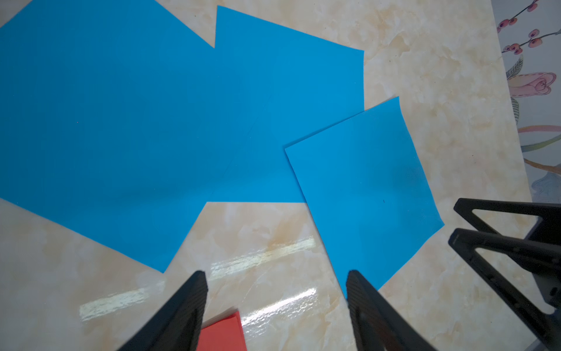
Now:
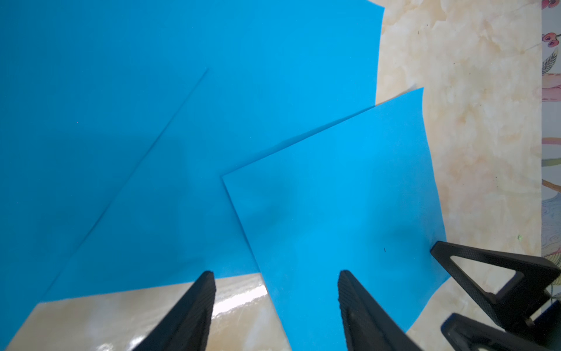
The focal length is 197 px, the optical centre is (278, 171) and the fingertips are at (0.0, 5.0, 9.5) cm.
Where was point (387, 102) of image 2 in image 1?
[373, 108]
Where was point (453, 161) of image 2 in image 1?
[430, 142]
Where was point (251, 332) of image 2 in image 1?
[301, 232]
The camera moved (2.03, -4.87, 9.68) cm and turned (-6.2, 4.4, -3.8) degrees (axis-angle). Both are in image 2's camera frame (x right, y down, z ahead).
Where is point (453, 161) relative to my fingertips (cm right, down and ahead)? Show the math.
In image 1: (430, 142)
Lens distortion: small
Without the rotation = (430, 142) rotated by (6.2, -4.4, 3.8) degrees = (412, 131)
Parallax in x = 412 - 453 = -41 px
Pixels from centre = 412 - 278 = 134 px
Depth = (focal length * move right - pixels from centre * move ahead) / parallax = (197 * 2.03 - 134 * 9.68) / (-41) = (399.91 - 1297.12) / (-41) = -897.21 / (-41) = 21.9 cm
Right of the camera ~ 19.6 cm
Down from the camera ~ -1.0 cm
From the fingertips = (right, down, depth) - fingertips = (19.6, -1.0, 21.9) - (0.0, 5.0, 9.5) = (19.6, -6.0, 12.4) cm
Between the fingers? no
